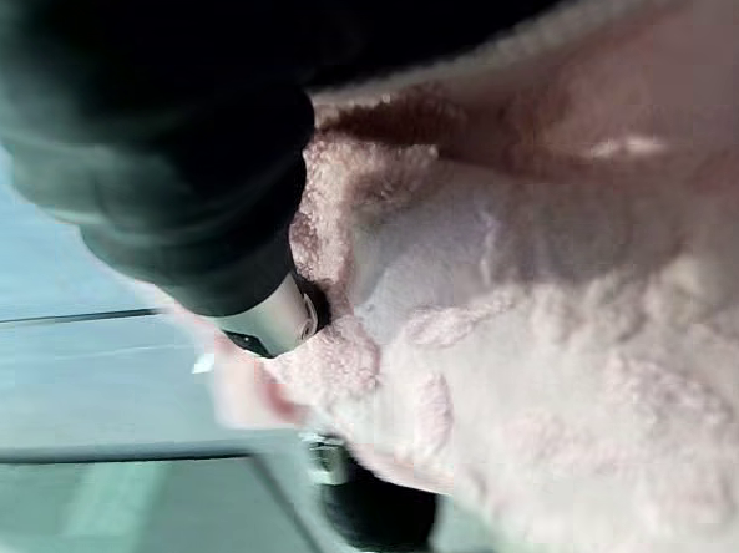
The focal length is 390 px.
(1) How far off is the point at (211,278) from whoever took this picture? Report lengths in meters.
Solution: 0.093 m.
(2) Any idea how far the point at (273,173) is from the point at (241,204)? Report lengths in meters.
Solution: Just about 0.010 m.
(3) How far off is the point at (602,20) from the point at (480,444)? Report lengths in meters.
Solution: My estimate is 0.137 m.
(4) what is distance between the point at (542,440) and the point at (211,278)
Report lengths in meters.
Solution: Straight line: 0.121 m.
(5) What distance separates the point at (602,20) from the camera? Report lengths in meters.
Solution: The point at (602,20) sits about 0.116 m away.
(6) Does the point at (95,161) or the point at (273,173) sit farther from the camera?
Solution: I'd go with the point at (273,173).
(7) Distance of the point at (480,444) from the lens? Report lengths in meters.
Solution: The camera is 0.142 m from the point at (480,444).
(8) How far from the camera would you say the point at (542,440) is? Report lengths in meters.
Solution: The camera is 0.136 m from the point at (542,440).
